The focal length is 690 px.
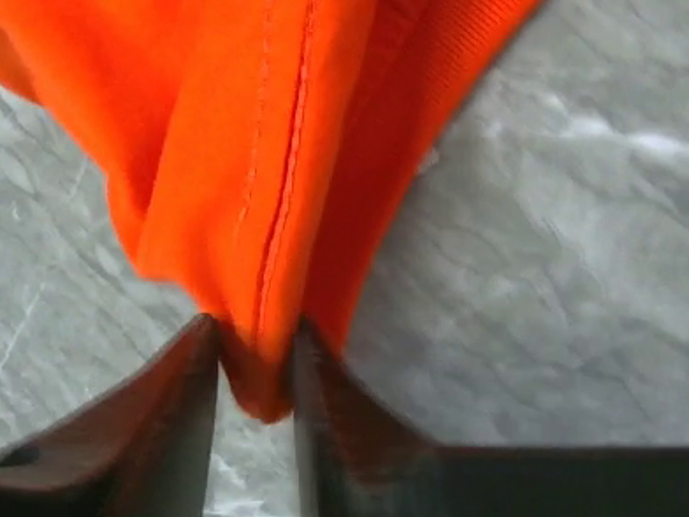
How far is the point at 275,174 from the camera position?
0.421ft

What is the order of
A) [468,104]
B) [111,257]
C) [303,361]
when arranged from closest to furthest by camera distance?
[303,361], [468,104], [111,257]

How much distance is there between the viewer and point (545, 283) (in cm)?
14.4

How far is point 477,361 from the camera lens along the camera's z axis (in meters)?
0.16

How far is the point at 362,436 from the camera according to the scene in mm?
84

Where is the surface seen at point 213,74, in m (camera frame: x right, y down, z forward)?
(-0.025, -0.035, 0.130)

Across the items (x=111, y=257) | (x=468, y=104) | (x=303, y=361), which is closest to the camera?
(x=303, y=361)

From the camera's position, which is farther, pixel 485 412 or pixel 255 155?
pixel 485 412

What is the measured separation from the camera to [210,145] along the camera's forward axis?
0.13 meters

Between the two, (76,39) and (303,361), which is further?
(76,39)

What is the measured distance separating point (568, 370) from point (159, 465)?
0.321 ft

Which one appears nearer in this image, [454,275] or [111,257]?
[454,275]

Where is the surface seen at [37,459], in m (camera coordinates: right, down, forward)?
(-0.033, 0.022, 0.071)

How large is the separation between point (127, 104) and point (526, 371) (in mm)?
104

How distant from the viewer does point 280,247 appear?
0.13 m

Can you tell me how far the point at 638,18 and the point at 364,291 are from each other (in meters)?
0.08

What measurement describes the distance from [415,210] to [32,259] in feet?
0.40

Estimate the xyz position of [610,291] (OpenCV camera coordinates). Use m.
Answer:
(0.052, 0.006, 0.140)

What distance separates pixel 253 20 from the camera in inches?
4.86

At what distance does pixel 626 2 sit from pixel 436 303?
0.07 metres

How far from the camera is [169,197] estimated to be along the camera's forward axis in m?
0.14

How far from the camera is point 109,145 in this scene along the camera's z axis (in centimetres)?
14.9

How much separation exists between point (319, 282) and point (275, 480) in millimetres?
69
